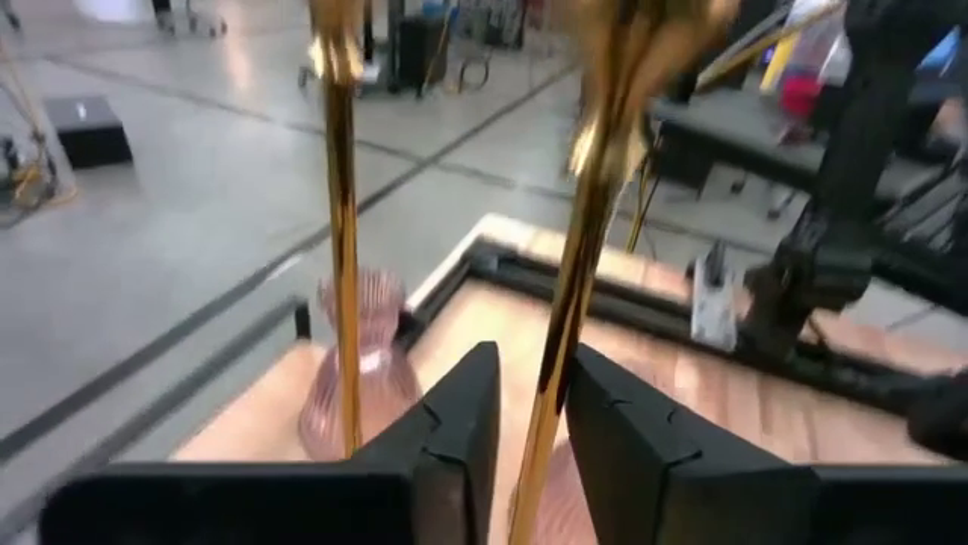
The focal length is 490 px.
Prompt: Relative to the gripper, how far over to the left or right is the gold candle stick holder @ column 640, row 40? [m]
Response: right 0.012

